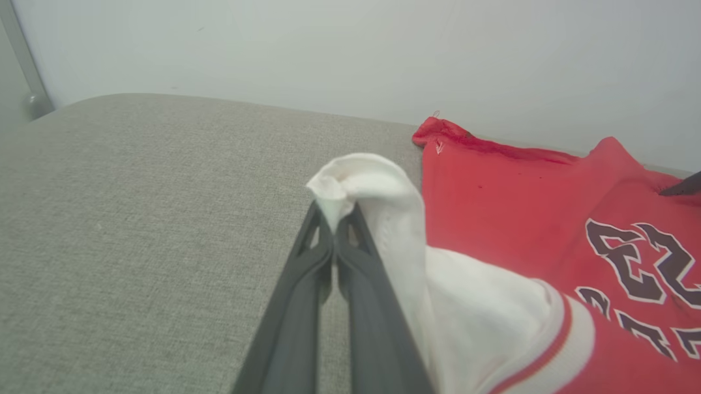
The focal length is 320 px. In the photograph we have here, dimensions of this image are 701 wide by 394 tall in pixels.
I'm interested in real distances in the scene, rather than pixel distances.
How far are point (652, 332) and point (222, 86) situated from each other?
65.3cm

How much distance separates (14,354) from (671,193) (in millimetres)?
544

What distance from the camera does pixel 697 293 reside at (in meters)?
0.220

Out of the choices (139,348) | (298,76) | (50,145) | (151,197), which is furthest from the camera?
(298,76)

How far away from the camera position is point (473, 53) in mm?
523

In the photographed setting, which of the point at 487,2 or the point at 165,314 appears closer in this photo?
the point at 165,314

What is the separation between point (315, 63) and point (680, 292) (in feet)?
1.768

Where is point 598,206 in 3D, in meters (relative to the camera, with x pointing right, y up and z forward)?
(0.227, -0.009, 0.287)

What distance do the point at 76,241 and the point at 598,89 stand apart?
0.740 metres

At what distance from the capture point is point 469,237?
23.7 cm

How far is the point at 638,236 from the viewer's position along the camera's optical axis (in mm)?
258

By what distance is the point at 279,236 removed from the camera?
0.218 metres

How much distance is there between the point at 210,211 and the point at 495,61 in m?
0.517

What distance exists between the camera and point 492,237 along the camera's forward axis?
0.240m

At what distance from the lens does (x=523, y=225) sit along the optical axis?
25.5cm

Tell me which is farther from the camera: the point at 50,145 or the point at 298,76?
the point at 298,76

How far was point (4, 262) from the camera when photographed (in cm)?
18.1

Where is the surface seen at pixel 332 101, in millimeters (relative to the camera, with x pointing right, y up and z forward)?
(-35, 180, 589)

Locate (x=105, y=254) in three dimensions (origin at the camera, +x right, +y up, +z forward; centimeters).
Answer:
(-15.1, -3.5, 19.3)

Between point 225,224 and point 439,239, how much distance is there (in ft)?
0.496

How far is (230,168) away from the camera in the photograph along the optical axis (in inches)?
10.78

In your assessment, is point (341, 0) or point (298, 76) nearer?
point (341, 0)

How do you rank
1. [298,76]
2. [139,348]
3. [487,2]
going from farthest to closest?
[298,76] → [487,2] → [139,348]
